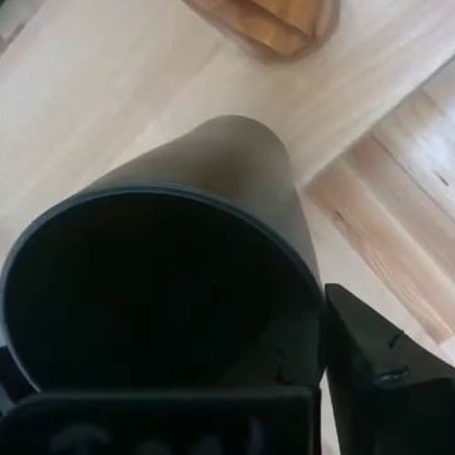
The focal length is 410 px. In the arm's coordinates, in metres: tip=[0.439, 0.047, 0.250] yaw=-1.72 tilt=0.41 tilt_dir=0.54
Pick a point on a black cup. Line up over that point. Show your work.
Black cup: at (161, 295)
Where the gripper would land: (365, 238)
Offset right in the image ≈ -0.060 m
Offset up in the image ≈ -0.007 m
Image right, in the arm's axes = (cos(yaw), sin(yaw)) = (cos(-1.72), sin(-1.72)) = (-0.149, -0.989)
Image up, in the arm's axes = (-sin(yaw), cos(yaw)) = (0.989, -0.149)
Move = offset right × image right + offset up × image up = -0.060 × (-0.149, -0.989) + (-0.007) × (0.989, -0.149) = (0.002, 0.060) m
Target = tip + move = (0.439, 0.047) + (0.002, 0.060) = (0.441, 0.107) m
Distance to move = √(0.002² + 0.060²) = 0.060 m
Lined up before the move (within 0.02 m)? 0.060 ≥ 0.02, so no
